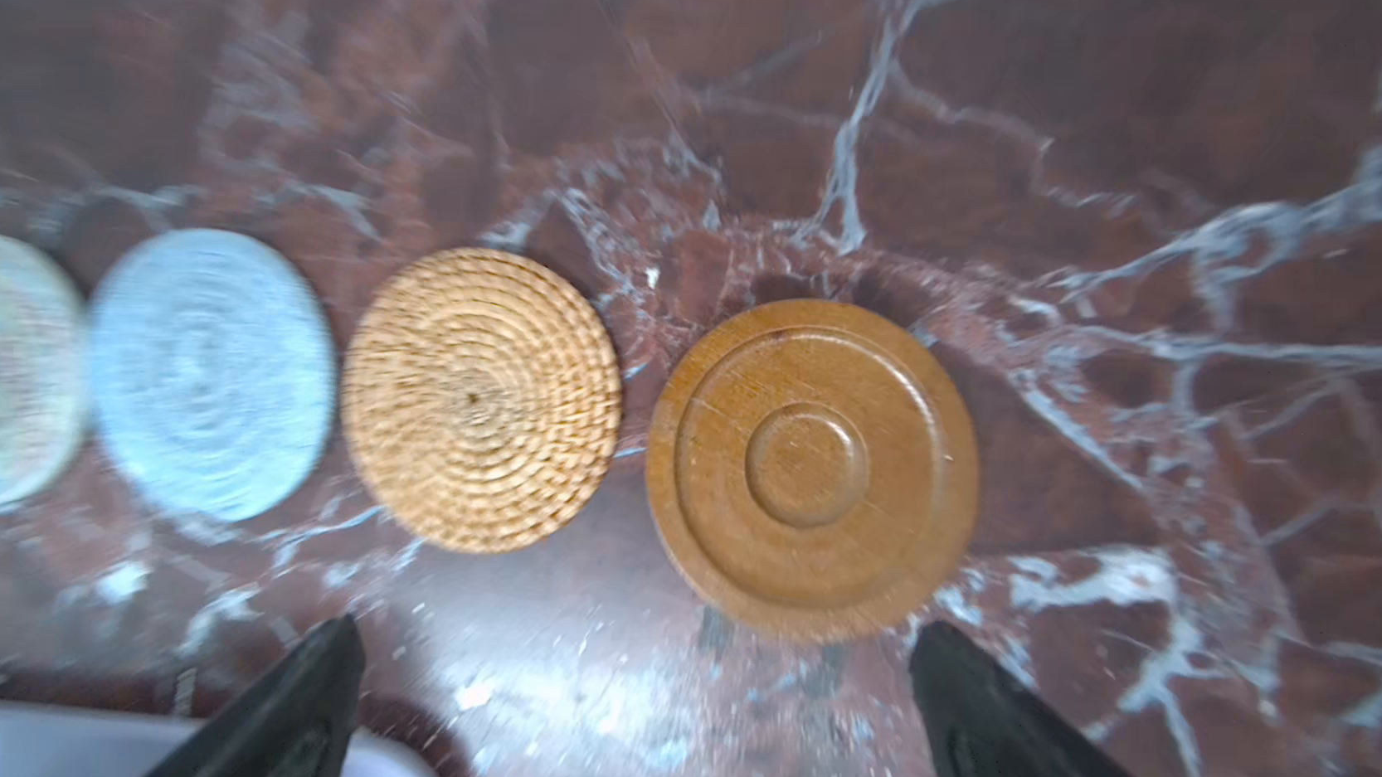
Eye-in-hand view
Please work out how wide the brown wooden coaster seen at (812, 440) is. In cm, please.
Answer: 10.9 cm
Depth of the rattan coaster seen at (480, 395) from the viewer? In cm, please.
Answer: 21.1 cm
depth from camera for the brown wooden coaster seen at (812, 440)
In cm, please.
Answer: 19.3 cm
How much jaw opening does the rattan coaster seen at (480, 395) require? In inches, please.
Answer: 4.3 in
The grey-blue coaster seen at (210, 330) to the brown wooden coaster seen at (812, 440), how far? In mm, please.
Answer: 234 mm
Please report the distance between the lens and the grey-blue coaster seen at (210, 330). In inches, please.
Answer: 8.8 in
